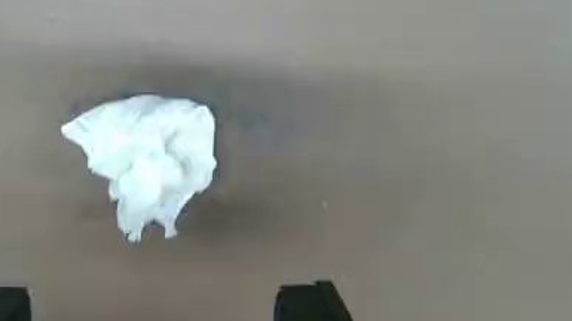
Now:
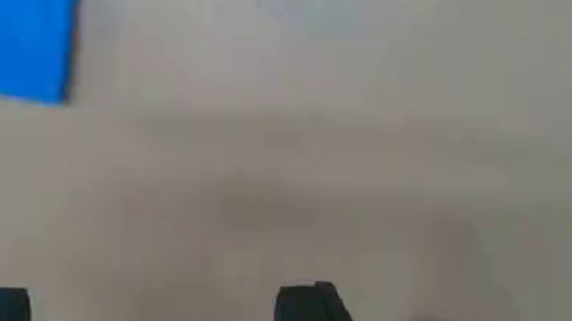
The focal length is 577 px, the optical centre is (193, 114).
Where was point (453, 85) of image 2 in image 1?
[442, 243]
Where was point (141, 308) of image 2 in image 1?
out of view
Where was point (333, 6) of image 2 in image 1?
[256, 111]
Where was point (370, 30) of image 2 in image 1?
[316, 153]
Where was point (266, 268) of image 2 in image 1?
out of view
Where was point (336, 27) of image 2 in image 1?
[260, 146]
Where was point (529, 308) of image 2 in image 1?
out of view
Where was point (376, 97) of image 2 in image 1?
[321, 260]
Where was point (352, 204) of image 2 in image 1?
out of view
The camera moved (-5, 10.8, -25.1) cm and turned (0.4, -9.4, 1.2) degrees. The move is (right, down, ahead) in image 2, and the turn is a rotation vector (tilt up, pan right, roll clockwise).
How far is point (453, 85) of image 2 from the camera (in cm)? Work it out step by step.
In image 1: (442, 243)
Lens distortion: small
With the camera's turn undone = (442, 243) rotated by (-0.4, 9.4, -1.2) degrees = (568, 253)
Parallax in y = 253 - 85 = 168 px
Pixels from centre = 253 - 114 = 139 px
Depth = (focal length * move down - pixels from centre * move ahead) / parallax = (577 * 10.8 - 139 * (-25.1)) / 168 = (6231.6 - (-3488.9)) / 168 = 9720.5 / 168 = 57.9 cm
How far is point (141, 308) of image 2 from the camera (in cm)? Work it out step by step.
In image 1: out of view, so can't triangulate
Depth by eye: about 65.7 cm
